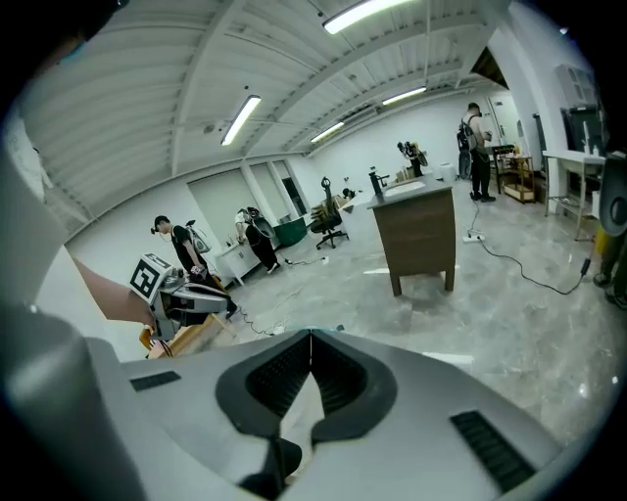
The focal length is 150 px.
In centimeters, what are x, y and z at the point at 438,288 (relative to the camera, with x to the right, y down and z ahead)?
(94.7, 24.9, 93.1)

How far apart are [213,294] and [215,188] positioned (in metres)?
3.787

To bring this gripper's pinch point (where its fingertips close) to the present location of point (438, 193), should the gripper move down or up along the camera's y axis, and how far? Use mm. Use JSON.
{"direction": "up", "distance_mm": 384}

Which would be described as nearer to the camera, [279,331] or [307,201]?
[279,331]

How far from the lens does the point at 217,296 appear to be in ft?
0.851

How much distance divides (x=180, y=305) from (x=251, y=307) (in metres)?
1.885

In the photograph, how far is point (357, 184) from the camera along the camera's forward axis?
15.842 feet

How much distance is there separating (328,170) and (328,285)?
489.7cm

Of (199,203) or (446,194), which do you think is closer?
(446,194)

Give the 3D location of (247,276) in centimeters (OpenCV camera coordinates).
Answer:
(-150.9, 46.5, 312.8)

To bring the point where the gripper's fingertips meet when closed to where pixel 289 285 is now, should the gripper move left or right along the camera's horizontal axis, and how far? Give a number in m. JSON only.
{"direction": "left", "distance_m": 0.345}

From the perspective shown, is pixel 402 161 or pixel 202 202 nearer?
pixel 202 202

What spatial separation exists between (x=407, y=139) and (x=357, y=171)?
1.904 m

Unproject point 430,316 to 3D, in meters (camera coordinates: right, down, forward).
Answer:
(0.759, 0.401, 0.788)

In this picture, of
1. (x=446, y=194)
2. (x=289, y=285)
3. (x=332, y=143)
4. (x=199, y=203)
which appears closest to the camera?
(x=446, y=194)

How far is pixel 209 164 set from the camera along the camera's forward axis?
2.557m

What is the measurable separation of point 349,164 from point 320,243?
3611mm

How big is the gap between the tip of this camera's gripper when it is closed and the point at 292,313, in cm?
146.8

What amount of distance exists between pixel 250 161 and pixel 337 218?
3.124 m

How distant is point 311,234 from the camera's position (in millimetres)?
3932

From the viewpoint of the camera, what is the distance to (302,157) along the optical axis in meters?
5.043

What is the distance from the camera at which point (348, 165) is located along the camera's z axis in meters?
4.626

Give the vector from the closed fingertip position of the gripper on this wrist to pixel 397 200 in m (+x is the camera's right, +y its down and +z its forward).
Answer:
(0.463, -0.362, 0.625)

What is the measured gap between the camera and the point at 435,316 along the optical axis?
769mm

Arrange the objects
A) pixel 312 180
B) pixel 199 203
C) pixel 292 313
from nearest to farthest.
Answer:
pixel 292 313 < pixel 199 203 < pixel 312 180

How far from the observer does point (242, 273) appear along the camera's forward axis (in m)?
2.824

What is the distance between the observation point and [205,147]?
214.5cm
